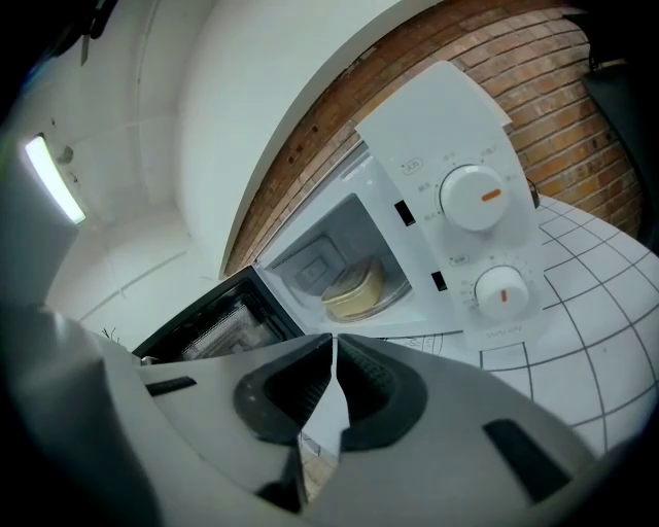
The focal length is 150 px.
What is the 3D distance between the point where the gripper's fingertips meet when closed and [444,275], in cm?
10.6

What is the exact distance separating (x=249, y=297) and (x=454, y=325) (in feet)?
1.241

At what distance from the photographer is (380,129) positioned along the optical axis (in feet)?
0.272

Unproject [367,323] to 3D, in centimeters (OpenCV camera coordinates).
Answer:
(5.8, 10.6, 24.7)

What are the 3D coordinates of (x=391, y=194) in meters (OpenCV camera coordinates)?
(0.054, -0.061, 0.131)

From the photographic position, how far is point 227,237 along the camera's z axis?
1.183 meters

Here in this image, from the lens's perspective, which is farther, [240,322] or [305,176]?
[305,176]

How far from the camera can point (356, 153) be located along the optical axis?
0.421ft

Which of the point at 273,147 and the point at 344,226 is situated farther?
the point at 273,147

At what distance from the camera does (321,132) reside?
1.790 feet

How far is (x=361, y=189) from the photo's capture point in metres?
0.144

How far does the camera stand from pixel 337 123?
19.59 inches

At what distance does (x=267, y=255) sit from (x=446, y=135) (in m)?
0.316

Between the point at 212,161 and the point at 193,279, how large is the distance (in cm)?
206.8

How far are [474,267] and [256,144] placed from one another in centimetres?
84.1

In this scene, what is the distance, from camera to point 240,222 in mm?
1099

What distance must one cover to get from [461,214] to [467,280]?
5.7 cm

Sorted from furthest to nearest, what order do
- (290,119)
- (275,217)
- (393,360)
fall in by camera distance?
(275,217), (290,119), (393,360)

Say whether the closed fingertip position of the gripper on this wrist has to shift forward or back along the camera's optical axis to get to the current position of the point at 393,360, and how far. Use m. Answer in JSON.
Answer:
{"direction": "back", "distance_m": 0.042}

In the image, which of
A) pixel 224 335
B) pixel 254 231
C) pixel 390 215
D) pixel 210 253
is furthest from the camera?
pixel 210 253

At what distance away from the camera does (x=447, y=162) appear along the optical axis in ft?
0.238

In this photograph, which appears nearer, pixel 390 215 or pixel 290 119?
pixel 390 215

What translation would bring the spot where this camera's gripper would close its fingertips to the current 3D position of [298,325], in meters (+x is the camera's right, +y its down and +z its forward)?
(-0.078, 0.110, 0.258)

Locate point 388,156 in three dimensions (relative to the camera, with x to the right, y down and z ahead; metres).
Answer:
(0.038, -0.070, 0.091)

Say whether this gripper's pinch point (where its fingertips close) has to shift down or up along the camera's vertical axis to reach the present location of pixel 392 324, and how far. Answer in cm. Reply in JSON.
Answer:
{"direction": "down", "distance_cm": 4.2}

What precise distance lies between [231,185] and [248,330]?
91.2 centimetres

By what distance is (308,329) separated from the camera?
1.196ft
